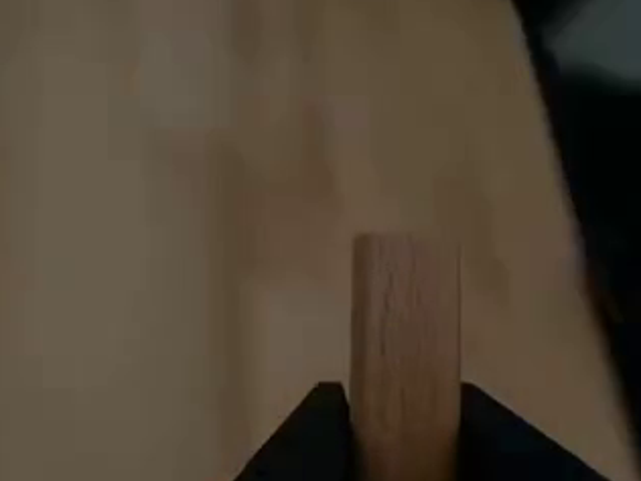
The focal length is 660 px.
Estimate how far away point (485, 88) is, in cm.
39.2
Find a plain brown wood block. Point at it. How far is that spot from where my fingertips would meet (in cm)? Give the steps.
Where the fingertips would meet: at (400, 419), depth ≈ 11.0 cm
Plain brown wood block: at (404, 339), depth ≈ 8.7 cm
Forward = object depth - fingertip depth = 8.7 - 11.0 = -2.3 cm
Right of the fingertips ≈ -0.1 cm
Down from the fingertips ≈ -1.4 cm
Distance = √(forward² + right² + down²) = √((-2.3)² + (-0.1)² + (-1.4)²) = 2.7 cm
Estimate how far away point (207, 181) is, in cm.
29.4
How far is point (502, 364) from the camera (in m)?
0.32
